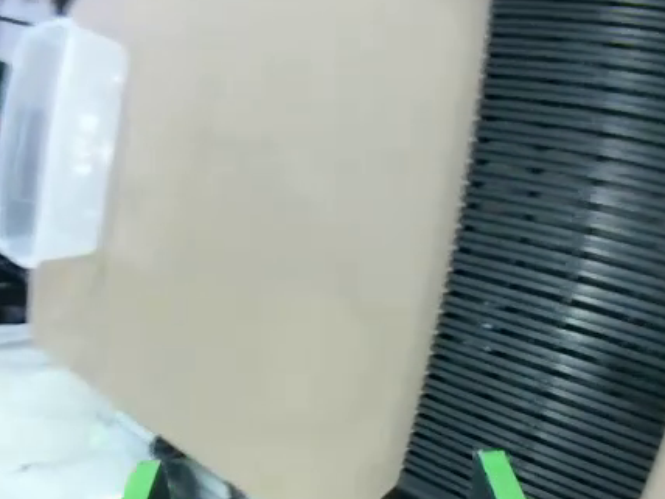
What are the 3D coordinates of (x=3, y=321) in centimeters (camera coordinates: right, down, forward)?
(-140.2, 27.6, 209.3)

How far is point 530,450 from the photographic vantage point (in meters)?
0.348

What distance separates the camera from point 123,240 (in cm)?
68.5

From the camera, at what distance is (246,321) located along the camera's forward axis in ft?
1.784

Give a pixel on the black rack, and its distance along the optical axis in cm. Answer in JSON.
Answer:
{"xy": [589, 219], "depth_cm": 33.4}

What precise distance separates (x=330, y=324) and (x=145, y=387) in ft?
0.998

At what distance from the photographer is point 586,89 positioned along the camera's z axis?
0.336 m

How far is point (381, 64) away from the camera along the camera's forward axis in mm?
459

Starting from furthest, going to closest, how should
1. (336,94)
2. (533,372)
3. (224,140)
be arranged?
(224,140), (336,94), (533,372)

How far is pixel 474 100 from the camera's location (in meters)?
0.406

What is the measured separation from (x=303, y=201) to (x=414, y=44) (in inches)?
6.69

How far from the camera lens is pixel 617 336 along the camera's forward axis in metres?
0.318

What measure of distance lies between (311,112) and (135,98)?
0.994 feet

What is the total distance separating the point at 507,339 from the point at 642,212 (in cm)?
12.5

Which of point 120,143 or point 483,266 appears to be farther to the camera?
point 120,143

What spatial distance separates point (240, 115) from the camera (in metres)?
0.560

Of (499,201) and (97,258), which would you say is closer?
(499,201)

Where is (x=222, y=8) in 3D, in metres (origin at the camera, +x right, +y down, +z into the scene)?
(-0.120, -0.274, 0.585)
